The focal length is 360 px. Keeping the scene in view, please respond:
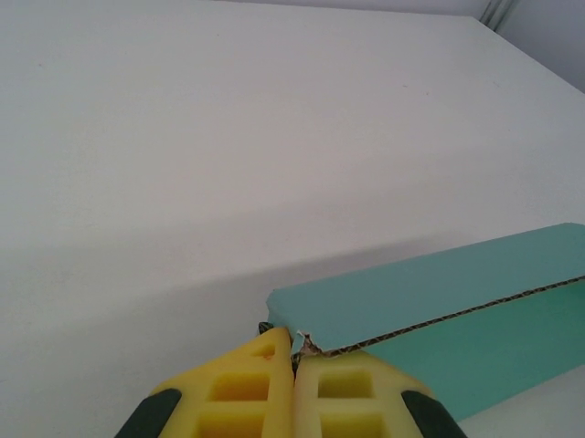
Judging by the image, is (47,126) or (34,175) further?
(47,126)

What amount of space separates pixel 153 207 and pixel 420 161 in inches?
9.61

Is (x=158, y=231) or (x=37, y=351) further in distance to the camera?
(x=158, y=231)

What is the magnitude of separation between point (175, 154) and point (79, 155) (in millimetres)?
68

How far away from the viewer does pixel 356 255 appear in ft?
0.83

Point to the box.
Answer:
(430, 292)

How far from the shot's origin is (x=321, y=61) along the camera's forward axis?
0.44m

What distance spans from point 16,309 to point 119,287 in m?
0.05

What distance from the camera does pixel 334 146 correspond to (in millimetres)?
331

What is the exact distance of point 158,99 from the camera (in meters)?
0.33

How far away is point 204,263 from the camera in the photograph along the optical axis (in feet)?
0.74

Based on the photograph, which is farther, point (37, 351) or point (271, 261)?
point (271, 261)

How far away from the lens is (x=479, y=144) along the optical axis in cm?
38.5

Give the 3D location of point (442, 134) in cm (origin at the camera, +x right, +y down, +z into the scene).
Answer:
(16.5, -9.1, 38.2)

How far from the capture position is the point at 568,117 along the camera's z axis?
0.47m

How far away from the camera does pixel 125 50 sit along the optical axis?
0.37 metres

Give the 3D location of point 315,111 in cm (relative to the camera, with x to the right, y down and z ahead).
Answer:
(2.7, -10.9, 36.2)

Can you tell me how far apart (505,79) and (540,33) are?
0.19 metres
